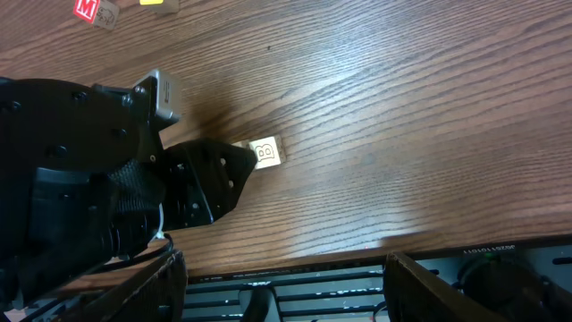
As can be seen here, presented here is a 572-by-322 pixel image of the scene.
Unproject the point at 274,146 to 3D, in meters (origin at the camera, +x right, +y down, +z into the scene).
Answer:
(-0.009, -0.014, 0.306)

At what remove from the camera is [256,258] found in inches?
14.39

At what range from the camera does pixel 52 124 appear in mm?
117

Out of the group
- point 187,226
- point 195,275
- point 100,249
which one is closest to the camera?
point 100,249

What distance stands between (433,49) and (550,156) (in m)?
0.149

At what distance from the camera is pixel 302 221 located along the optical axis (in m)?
0.343

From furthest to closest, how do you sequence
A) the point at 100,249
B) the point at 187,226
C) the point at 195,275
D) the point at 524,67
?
the point at 195,275, the point at 524,67, the point at 187,226, the point at 100,249

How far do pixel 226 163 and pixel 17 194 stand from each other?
15.8 cm

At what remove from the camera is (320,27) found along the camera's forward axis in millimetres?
305

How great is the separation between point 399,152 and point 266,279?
21.2 cm

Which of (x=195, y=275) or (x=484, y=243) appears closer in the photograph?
(x=484, y=243)

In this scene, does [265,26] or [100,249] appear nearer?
[100,249]

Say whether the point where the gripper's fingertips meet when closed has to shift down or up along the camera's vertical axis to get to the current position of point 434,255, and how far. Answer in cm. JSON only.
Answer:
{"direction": "down", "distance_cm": 5.8}

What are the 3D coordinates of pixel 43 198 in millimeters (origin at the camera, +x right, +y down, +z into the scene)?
(-91, 15, 109)

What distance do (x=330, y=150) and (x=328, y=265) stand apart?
0.134 metres

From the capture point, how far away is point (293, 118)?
0.327 meters

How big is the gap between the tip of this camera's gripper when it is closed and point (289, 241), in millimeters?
264

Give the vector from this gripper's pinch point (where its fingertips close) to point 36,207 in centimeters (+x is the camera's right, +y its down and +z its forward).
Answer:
(-9.3, -1.7, 1.4)

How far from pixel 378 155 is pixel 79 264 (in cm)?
26.9

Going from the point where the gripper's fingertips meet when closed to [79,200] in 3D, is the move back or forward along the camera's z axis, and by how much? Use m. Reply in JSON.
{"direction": "forward", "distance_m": 0.027}

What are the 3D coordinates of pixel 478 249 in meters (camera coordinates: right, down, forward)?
(0.192, 0.088, 0.282)

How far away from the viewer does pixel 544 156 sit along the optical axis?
272 mm

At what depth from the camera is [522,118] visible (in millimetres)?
272

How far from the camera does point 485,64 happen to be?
273mm

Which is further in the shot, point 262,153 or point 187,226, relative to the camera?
point 262,153

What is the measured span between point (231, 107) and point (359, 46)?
0.517 ft

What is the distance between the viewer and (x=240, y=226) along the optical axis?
364 millimetres
